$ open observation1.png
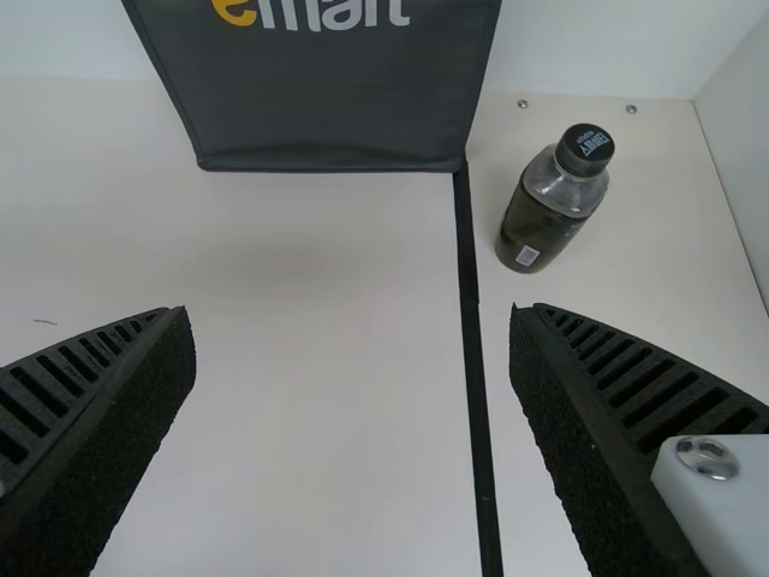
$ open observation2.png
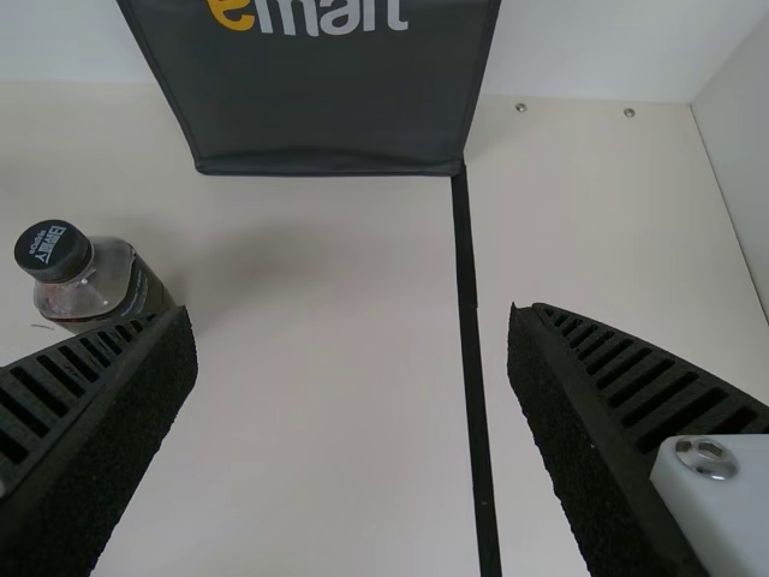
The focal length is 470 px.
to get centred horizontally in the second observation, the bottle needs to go right.
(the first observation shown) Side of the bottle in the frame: right.
